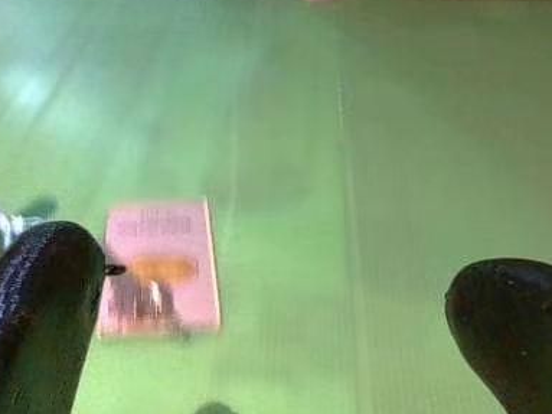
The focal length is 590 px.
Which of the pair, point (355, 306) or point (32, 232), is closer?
point (32, 232)

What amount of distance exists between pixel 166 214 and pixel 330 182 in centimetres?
8.5

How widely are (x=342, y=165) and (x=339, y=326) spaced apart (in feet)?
0.346

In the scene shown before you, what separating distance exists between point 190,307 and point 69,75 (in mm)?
216

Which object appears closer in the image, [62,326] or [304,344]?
[62,326]

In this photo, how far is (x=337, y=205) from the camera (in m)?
0.286

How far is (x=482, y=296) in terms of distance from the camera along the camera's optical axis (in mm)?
92

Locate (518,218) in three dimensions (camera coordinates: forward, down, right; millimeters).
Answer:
(285, 6, 115)

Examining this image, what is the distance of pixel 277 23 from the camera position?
0.437 meters

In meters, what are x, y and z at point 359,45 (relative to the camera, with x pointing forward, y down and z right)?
(0.415, -0.112, 0.057)

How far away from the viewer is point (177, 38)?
416mm

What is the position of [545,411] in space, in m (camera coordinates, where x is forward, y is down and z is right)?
(0.082, 0.028, 0.037)

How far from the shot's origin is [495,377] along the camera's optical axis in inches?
3.69

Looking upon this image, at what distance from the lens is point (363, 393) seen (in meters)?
0.209

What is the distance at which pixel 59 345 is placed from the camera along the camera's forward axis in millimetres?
79

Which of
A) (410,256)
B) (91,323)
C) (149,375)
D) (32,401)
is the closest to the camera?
(32,401)

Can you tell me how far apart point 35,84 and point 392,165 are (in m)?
0.228

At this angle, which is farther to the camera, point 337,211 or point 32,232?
point 337,211

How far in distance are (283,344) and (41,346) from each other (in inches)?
6.20

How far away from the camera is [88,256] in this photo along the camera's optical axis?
9.3 cm

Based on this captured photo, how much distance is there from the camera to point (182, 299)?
23.4cm

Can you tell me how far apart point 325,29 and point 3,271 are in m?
0.388

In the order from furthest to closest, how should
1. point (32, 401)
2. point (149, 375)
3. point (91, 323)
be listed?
point (149, 375) > point (91, 323) > point (32, 401)
